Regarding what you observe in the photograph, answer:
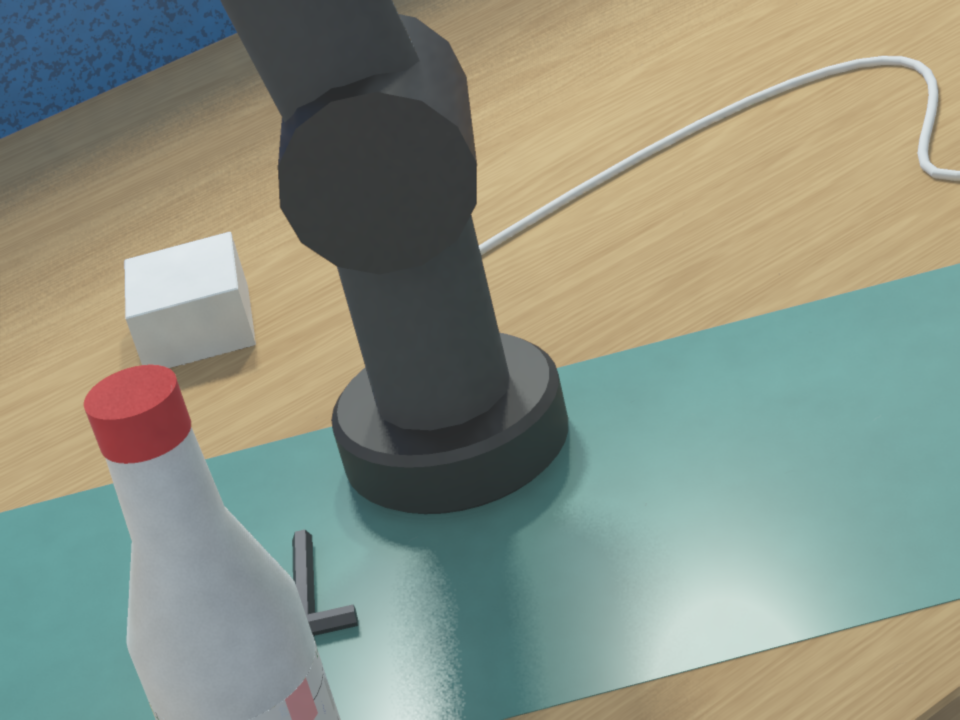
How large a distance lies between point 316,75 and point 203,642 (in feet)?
0.923

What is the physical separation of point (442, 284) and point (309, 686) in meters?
0.263

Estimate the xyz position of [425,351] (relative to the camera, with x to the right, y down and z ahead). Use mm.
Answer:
(-25, -4, 872)

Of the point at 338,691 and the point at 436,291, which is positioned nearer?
the point at 338,691

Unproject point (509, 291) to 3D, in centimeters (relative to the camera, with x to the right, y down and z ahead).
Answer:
(1.7, -3.8, 106.1)

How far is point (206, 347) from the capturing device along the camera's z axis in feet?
3.488

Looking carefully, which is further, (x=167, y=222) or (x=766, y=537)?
(x=167, y=222)

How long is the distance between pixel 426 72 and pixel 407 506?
20.8 cm

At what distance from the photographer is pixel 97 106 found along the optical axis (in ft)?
4.650

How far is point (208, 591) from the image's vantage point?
61.1cm

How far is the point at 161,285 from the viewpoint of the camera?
1069 mm

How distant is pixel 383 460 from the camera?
0.886 meters

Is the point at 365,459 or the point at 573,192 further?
the point at 573,192

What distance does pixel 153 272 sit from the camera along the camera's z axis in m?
1.084

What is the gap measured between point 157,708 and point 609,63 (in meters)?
0.755

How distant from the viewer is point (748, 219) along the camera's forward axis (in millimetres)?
1073

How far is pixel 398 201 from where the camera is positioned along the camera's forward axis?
2.672ft

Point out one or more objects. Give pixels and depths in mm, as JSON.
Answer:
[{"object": "bottle", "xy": [199, 572], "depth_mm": 609}]
